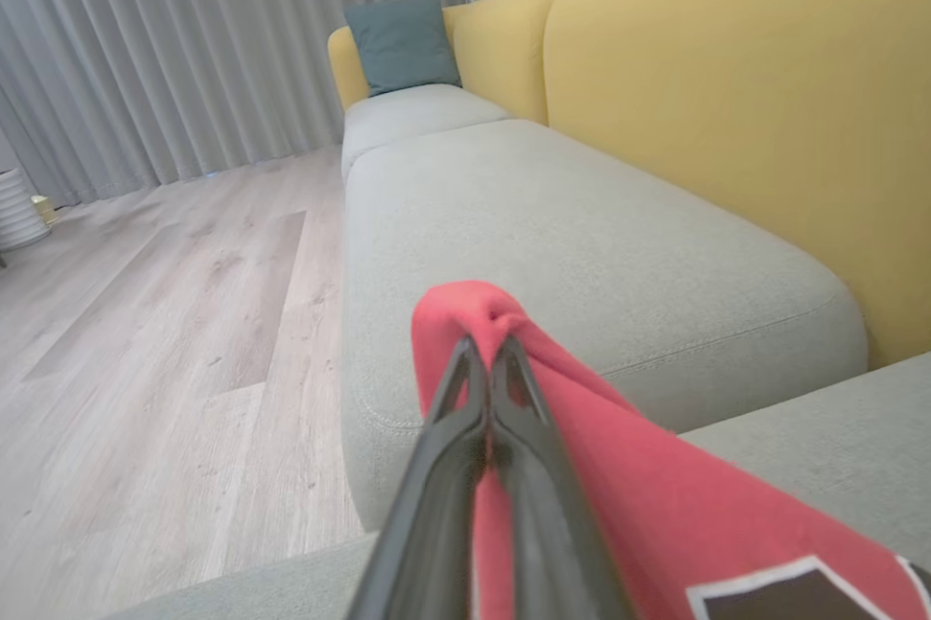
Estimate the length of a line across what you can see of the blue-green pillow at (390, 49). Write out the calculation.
True span: about 42.8 cm
Edges: (360, 57), (446, 36)
Span in the image = sqrt((446 - 360)^2 + (57 - 36)^2) = 89 px
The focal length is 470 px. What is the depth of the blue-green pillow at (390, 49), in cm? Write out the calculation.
Distance from the camera = focal length * true span / span in the image = 470 * 42.8 / 89 = 226.0 cm
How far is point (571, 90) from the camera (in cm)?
114.2
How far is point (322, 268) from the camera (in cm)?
150.9
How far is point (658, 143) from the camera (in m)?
0.84
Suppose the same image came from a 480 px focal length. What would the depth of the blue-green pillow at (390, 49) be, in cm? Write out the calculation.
Distance from the camera = focal length * true span / span in the image = 480 * 42.8 / 89 = 230.8 cm
